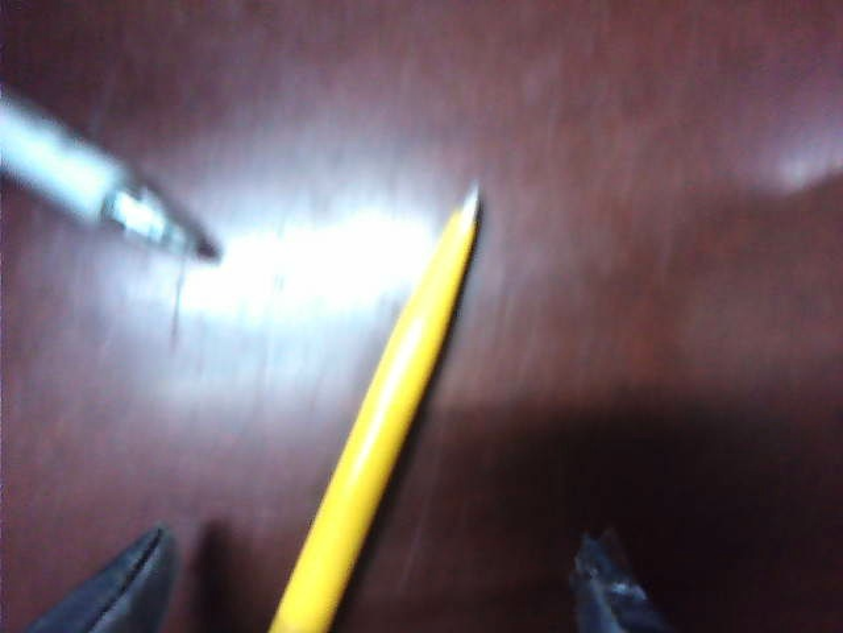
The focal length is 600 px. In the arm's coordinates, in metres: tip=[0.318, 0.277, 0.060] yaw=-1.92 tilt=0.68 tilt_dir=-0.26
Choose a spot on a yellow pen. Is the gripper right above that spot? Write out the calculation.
Yellow pen: pixel (382, 422)
Spot straight below the gripper: (386, 529)
Gap right in the image ≈ 0.000 m
Gap up in the image ≈ 0.019 m
Image right, in the arm's axes = (cos(yaw), sin(yaw)) = (cos(-1.92), sin(-1.92)) = (-0.342, -0.940)
Image up, in the arm's axes = (-sin(yaw), cos(yaw)) = (0.940, -0.342)
Move = gap right · image right + gap up · image up = 0.000 · (-0.342, -0.940) + 0.019 · (0.940, -0.342) = (0.018, -0.006) m
Goal = tip + move = (0.318, 0.277) + (0.018, -0.006) = (0.336, 0.271) m
Length of the move = √(0.018² + (-0.006)²) = 0.019 m
Lined up (within 0.02 m)? 0.019 < 0.02, so yes
